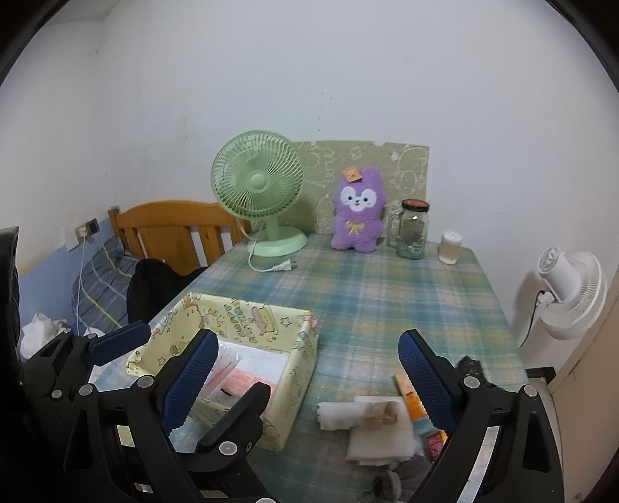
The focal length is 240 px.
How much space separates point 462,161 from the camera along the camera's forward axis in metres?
0.506

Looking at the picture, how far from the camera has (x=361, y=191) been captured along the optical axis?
0.582 m

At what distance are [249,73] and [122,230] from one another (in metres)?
1.099

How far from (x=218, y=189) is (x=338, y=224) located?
12.41 inches

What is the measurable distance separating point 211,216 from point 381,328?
70.0cm

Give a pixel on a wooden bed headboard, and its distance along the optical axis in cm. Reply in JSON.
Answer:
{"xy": [174, 228], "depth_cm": 90.3}

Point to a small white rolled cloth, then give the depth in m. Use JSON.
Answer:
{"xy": [335, 414], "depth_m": 0.237}

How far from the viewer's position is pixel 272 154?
0.479 meters

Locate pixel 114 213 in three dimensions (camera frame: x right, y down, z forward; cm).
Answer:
(-109.9, -30.3, 100.5)

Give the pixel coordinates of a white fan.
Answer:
(569,294)

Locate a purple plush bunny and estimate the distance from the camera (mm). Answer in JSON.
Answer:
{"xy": [358, 211], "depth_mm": 579}

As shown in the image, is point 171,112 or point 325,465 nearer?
point 325,465

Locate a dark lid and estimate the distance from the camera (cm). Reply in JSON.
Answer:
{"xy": [416, 205], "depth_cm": 51.3}

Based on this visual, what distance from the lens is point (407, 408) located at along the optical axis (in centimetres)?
22.9

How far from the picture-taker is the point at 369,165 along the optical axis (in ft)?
1.976

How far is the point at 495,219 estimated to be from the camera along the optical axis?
0.542 metres

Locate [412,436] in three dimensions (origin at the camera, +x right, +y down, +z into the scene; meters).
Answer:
(0.117, 0.189, 0.195)

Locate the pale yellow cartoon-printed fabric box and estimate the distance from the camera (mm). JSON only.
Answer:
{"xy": [298, 372], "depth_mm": 235}

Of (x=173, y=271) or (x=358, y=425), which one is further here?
(x=173, y=271)

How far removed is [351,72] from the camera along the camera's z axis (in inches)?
18.62

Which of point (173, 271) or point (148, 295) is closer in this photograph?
point (148, 295)

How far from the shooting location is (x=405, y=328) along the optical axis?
0.376m

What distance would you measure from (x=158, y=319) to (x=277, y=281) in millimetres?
279
